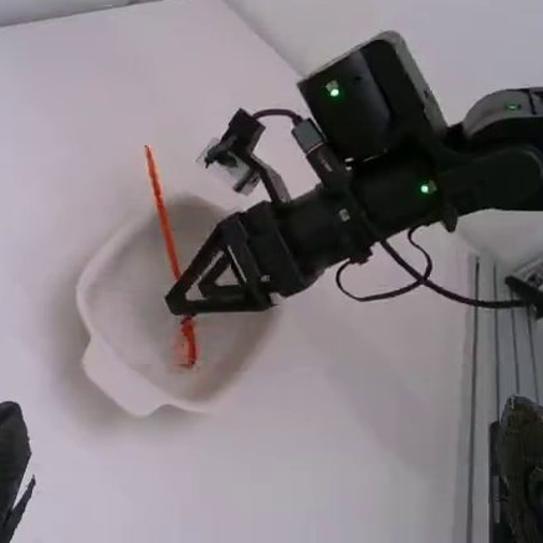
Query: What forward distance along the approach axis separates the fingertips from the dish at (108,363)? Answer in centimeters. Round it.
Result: About 17cm.
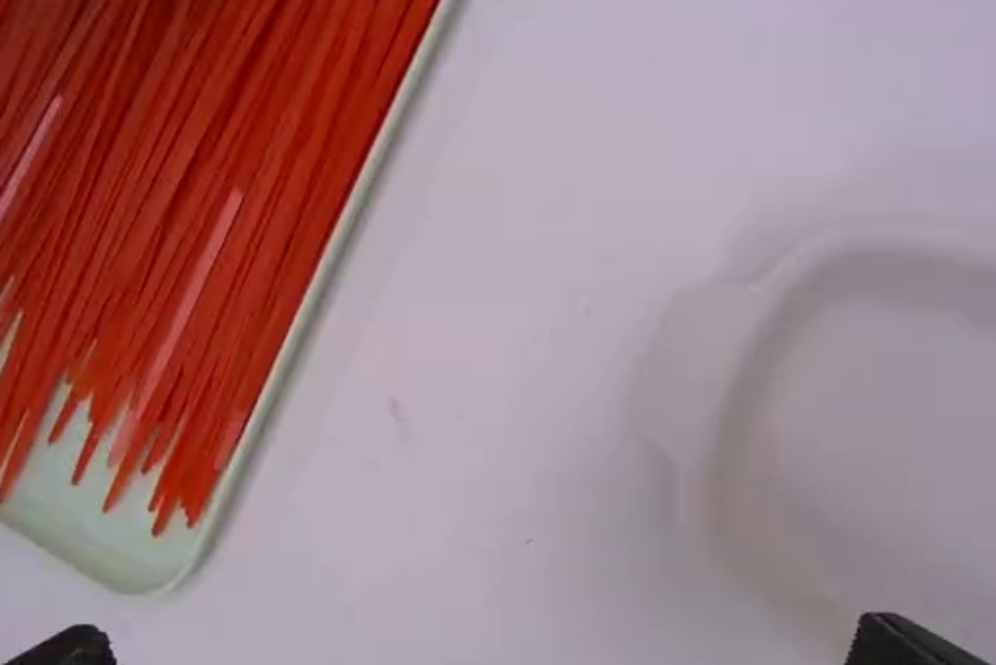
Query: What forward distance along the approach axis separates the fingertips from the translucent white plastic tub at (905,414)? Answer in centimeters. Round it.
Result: About 17cm.
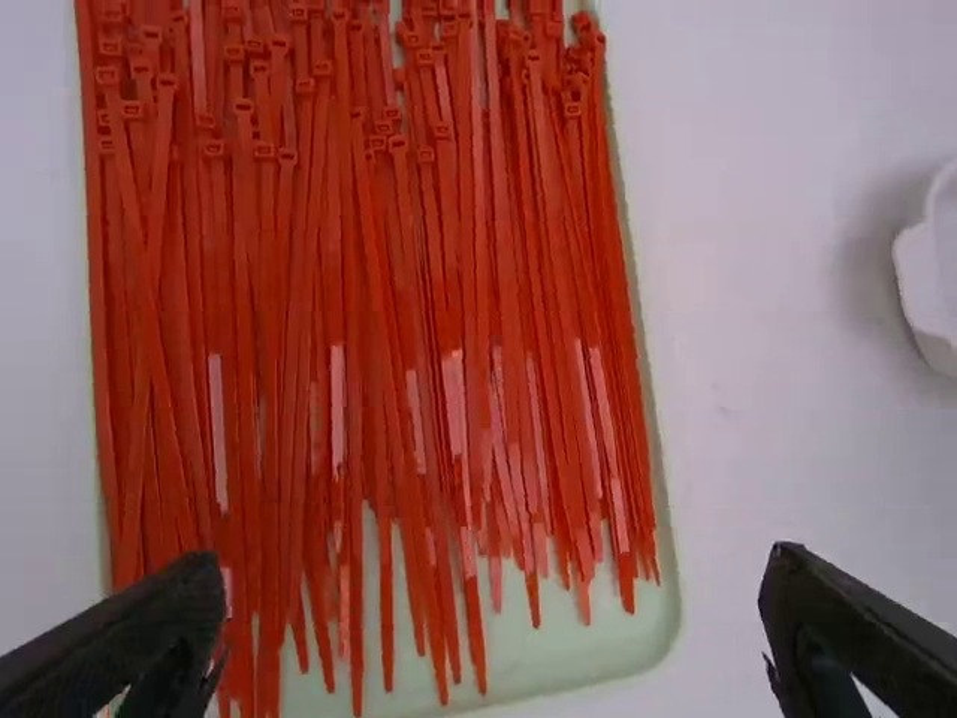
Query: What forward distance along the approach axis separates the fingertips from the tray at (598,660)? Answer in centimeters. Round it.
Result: About 13cm.
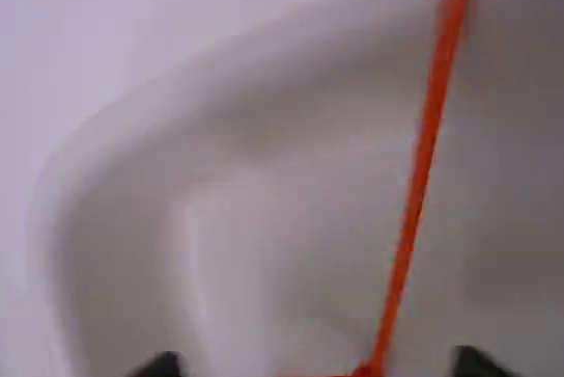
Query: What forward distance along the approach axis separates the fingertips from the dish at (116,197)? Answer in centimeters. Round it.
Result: About 4cm.
